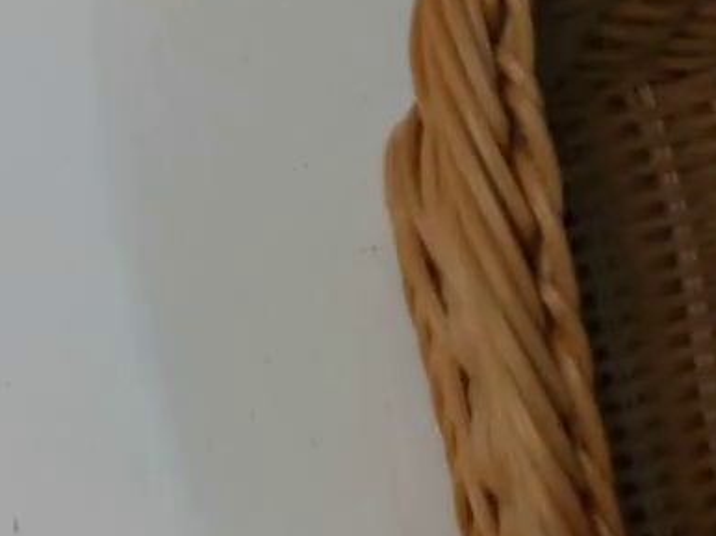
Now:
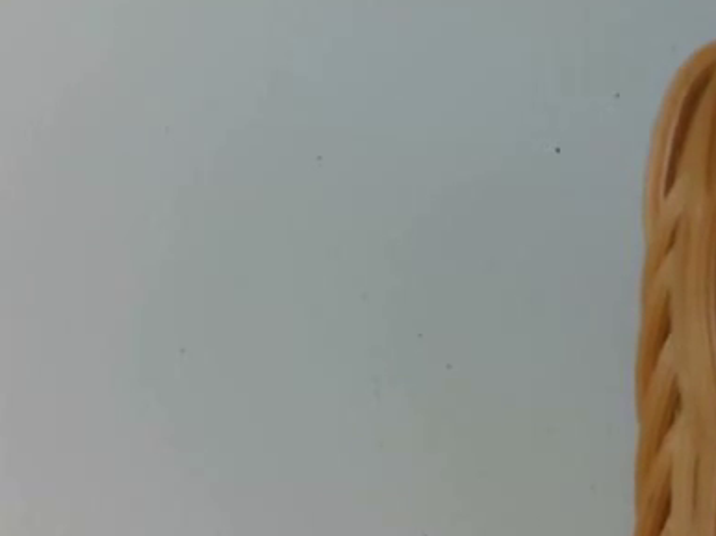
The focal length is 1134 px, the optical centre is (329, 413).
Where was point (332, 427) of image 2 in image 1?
[196, 37]
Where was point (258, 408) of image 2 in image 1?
[106, 13]
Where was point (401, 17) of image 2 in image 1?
out of view
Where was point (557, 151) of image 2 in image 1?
out of view
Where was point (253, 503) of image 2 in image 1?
[108, 124]
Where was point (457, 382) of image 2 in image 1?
out of view
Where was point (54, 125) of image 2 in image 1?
out of view
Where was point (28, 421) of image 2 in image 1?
out of view
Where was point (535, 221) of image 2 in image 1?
out of view
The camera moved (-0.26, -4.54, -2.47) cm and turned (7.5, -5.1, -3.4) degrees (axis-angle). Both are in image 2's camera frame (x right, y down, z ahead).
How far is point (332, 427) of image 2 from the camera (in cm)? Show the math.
Same point in image 1: (196, 37)
Lens distortion: small
Corrected for the turn = (196, 37) rotated by (-7.5, 5.1, 3.4) degrees = (318, 193)
Disparity in y = 193 - 427 = -234 px
Pixels from centre = 193 - 413 = -220 px
Depth = (focal length * move down - pixels from centre * move ahead) / disparity = (1134 * (-4.54) - (-220) * (-2.47)) / (-234) = (-5148.36 - 543.4) / (-234) = -5691.76 / (-234) = 24.3 cm
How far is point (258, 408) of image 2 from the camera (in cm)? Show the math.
Same point in image 1: (106, 13)
Lens distortion: small
Corrected for the turn = (106, 13) rotated by (-7.5, 5.1, 3.4) degrees = (234, 168)
Disparity in y = 168 - 408 = -240 px
Pixels from centre = 168 - 413 = -245 px
Depth = (focal length * move down - pixels from centre * move ahead) / disparity = (1134 * (-4.54) - (-245) * (-2.47)) / (-240) = (-5148.36 - 605.15) / (-240) = -5753.51 / (-240) = 24.0 cm
